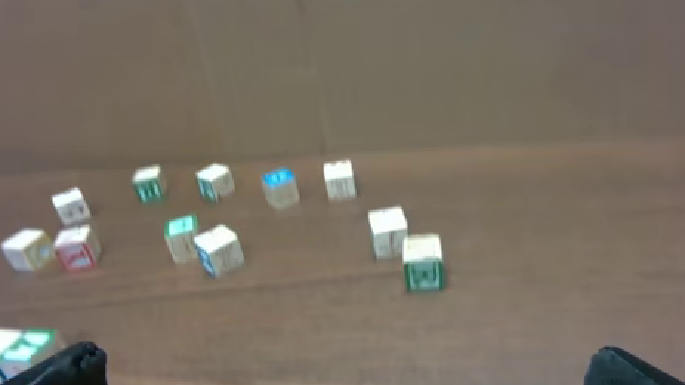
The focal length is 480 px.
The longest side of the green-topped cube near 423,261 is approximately 4.3 cm.
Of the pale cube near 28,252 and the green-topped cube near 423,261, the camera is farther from the pale cube.
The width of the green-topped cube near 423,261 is 3.0 cm.
